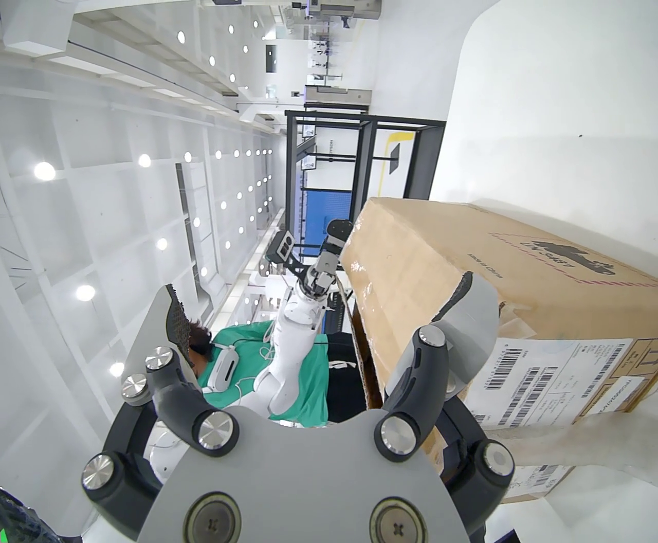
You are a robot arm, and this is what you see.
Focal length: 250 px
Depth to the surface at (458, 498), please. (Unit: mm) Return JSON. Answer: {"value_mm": 58}
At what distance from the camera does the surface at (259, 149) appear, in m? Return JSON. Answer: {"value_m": 5.973}
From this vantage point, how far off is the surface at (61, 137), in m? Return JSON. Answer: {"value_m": 2.385}
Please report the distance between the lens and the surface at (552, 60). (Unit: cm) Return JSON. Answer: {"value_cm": 21.9}
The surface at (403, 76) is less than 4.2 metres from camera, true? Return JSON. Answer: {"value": true}
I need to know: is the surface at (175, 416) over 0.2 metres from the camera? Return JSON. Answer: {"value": false}
